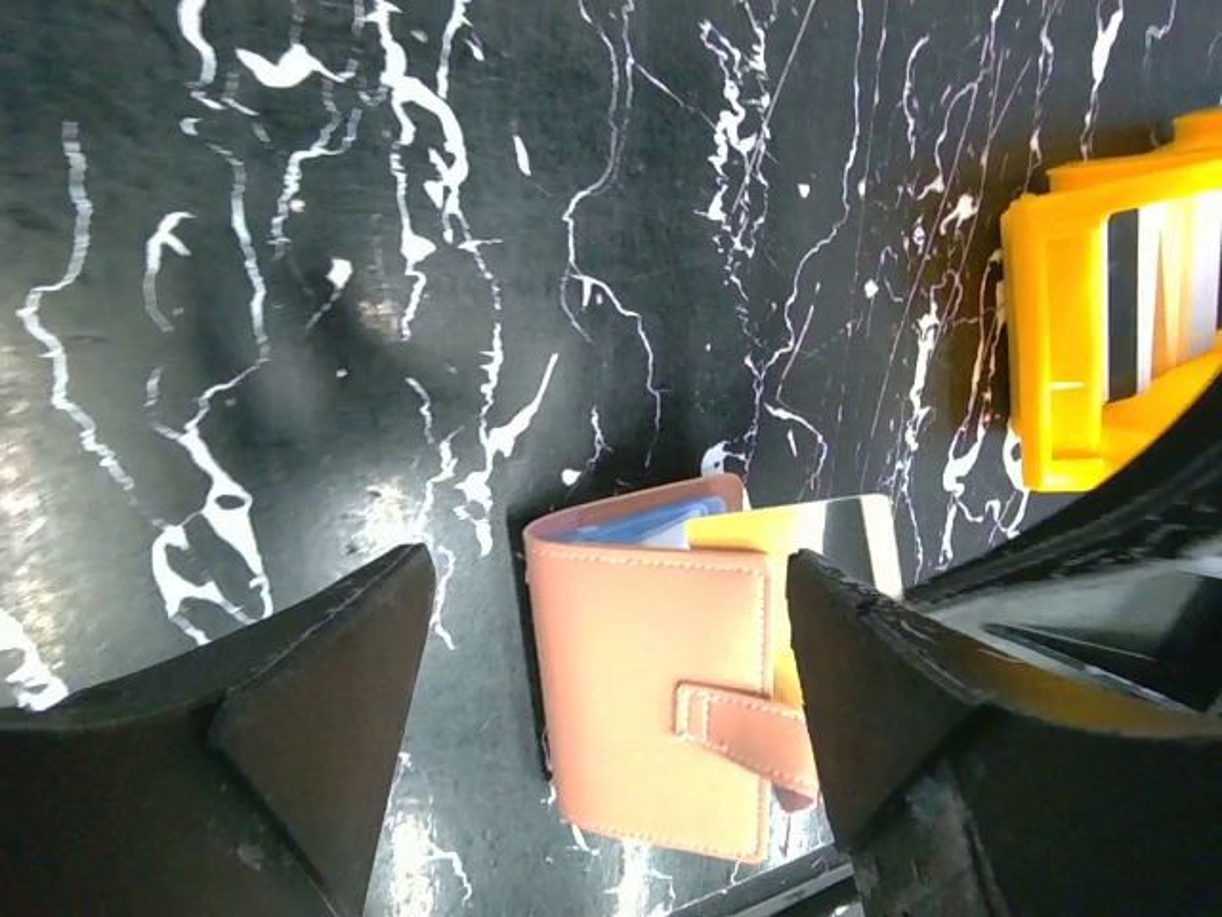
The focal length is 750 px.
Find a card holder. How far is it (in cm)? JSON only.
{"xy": [673, 744], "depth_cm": 21.7}
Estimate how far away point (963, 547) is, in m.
0.344
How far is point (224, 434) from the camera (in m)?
0.187
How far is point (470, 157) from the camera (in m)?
0.199
